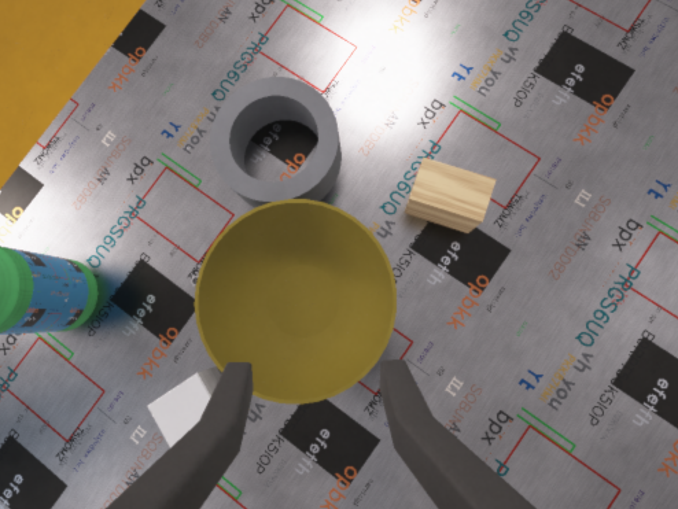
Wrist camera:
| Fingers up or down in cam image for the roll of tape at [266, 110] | up |
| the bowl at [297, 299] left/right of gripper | left |
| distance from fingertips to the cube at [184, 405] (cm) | 26.0 |
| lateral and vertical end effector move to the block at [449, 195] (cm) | right: 10.7, up: 1.2 |
